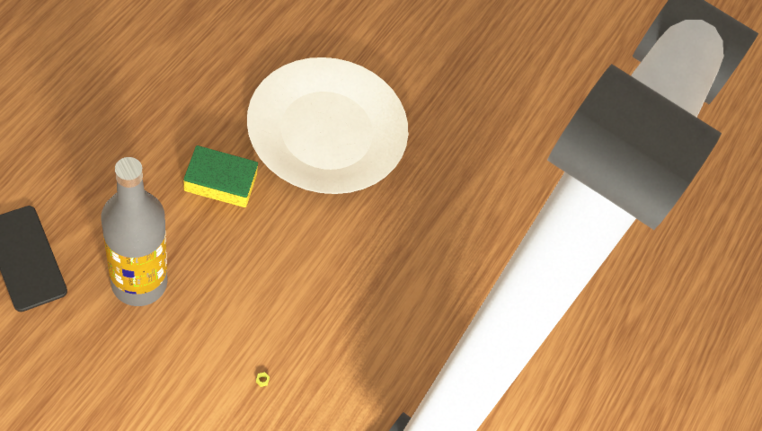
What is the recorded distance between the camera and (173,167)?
1.55 meters

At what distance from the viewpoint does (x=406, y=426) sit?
1218mm

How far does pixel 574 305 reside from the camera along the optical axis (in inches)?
60.81

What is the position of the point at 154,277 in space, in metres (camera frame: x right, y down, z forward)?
(-0.295, 0.081, 1.381)

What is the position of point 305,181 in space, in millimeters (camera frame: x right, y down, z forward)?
(-109, -49, 1552)

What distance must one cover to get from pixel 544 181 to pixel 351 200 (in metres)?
0.30

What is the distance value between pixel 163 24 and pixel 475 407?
0.89 meters

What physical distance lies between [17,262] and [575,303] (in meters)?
0.78

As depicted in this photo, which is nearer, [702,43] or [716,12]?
[702,43]

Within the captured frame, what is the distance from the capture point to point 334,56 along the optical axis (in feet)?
5.54

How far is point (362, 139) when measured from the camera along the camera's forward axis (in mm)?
1618

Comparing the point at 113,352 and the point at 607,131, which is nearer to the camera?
the point at 607,131

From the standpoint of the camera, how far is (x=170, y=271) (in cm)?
147.0

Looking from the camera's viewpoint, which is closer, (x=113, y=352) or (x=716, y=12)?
(x=716, y=12)

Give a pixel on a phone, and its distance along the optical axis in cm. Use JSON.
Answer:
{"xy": [28, 260], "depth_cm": 143.6}

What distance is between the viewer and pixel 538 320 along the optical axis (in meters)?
0.93

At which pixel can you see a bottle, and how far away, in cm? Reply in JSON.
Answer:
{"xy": [135, 238], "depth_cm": 127.2}

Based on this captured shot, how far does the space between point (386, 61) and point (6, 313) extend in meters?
0.69

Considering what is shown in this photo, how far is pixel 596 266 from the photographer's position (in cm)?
87.5
